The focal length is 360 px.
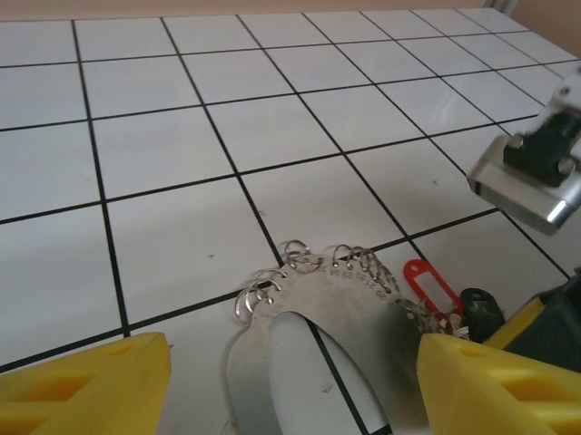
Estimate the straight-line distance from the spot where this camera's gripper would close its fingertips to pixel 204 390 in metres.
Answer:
0.114

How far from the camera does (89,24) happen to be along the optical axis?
1.356 ft

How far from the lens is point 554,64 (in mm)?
526

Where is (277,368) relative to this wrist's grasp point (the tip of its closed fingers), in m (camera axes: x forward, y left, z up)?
(0.102, 0.008, -0.047)

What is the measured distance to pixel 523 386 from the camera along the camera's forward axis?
72 mm

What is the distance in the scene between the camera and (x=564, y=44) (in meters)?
0.615

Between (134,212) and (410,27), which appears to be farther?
(410,27)

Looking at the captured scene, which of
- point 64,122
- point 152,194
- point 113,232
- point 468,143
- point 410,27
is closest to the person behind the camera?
point 113,232

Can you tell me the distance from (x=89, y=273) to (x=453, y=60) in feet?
1.660

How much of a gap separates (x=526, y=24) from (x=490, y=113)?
1.363ft

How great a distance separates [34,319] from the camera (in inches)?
7.66

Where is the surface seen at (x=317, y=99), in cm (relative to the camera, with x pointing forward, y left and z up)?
(37.6, -3.0, 12.6)

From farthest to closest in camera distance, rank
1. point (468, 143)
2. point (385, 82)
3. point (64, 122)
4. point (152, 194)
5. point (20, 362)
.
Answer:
point (385, 82) > point (468, 143) > point (64, 122) > point (152, 194) > point (20, 362)

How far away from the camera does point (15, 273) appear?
210mm

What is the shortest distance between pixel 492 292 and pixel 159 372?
0.774ft

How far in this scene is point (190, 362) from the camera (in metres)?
0.191

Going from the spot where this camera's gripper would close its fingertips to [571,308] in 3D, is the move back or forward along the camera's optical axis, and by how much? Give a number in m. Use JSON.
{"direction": "forward", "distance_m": 0.021}

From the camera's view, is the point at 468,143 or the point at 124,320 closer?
the point at 124,320

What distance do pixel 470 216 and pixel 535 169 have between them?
0.164 meters

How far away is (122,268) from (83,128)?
14.9 cm

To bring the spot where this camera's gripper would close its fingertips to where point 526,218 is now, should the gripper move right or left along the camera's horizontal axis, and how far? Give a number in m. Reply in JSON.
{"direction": "right", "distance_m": 0.099}

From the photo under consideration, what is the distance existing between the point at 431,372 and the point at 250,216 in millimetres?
191

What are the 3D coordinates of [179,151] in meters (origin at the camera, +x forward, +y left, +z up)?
(0.296, 0.090, 0.056)

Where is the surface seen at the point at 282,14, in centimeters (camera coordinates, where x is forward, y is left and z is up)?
(50.5, 0.8, 29.0)

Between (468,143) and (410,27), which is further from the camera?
(410,27)

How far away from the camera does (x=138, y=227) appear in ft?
0.795

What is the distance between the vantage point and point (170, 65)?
0.380 meters
